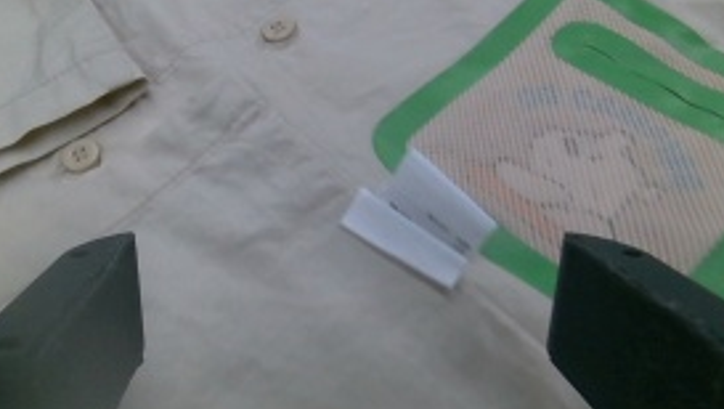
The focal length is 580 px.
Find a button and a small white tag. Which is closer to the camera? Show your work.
Button: at (80, 158), depth ≈ 16.0 cm
Small white tag: at (422, 224), depth ≈ 13.5 cm
Comparison: 13.5 < 16.0
Closer: small white tag
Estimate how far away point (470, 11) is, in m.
0.18
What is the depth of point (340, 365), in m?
0.13
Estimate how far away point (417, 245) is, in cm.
13.7
